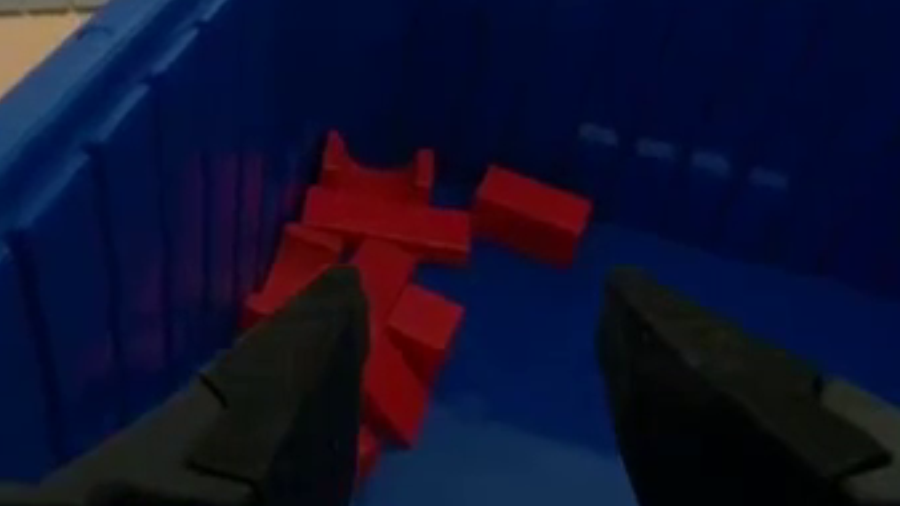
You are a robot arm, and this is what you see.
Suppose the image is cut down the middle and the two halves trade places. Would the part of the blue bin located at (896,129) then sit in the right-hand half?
No
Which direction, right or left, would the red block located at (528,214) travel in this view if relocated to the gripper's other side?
Left
